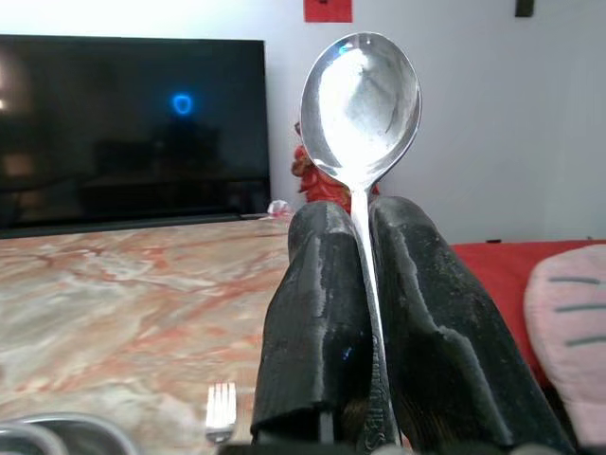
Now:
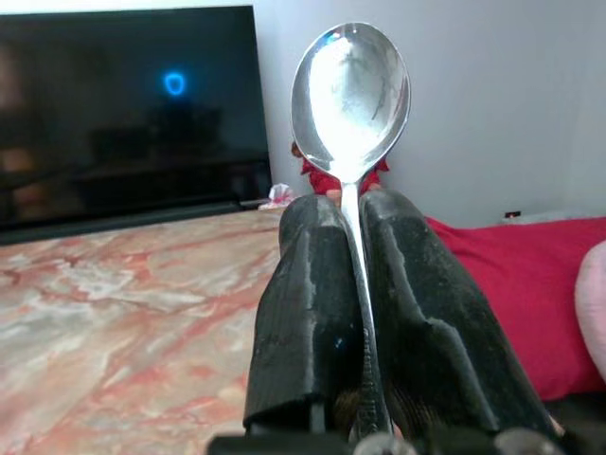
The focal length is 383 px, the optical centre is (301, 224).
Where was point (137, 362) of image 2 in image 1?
[164, 323]
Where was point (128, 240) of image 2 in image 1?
[144, 237]
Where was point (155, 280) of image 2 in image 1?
[172, 268]
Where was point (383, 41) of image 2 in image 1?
moved
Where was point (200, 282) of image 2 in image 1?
[211, 272]
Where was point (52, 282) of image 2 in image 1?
[82, 266]
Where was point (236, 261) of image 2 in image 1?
[241, 257]
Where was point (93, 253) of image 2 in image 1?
[114, 246]
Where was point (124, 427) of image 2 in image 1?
[159, 363]
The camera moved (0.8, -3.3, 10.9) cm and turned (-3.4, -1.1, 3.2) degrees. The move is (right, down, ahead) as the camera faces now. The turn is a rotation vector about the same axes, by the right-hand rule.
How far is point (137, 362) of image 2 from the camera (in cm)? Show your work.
Match in image 1: (164, 323)
Lens distortion: small
Without the rotation = (164, 323) rotated by (3.4, 1.1, -3.2) degrees = (179, 306)
Disparity in y = 306 - 362 = -56 px
Pixels from centre = 306 - 224 = 82 px
Depth = (focal length * move down - pixels from centre * move ahead) / disparity = (383 * (-3.3) - 82 * 10.9) / (-56) = (-1263.9 - 893.8) / (-56) = -2157.7 / (-56) = 38.5 cm
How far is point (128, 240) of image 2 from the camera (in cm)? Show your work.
Match in image 1: (144, 237)
Lens distortion: small
Without the rotation = (144, 237) rotated by (3.4, 1.1, -3.2) degrees = (153, 223)
Disparity in x = 153 - 128 = 25 px
Pixels from centre = 153 - 301 = -148 px
Depth = (focal length * move right - pixels from centre * move ahead) / disparity = (383 * 0.8 - (-148) * 10.9) / 25 = (306.4 - (-1613.2)) / 25 = 1919.6 / 25 = 76.8 cm
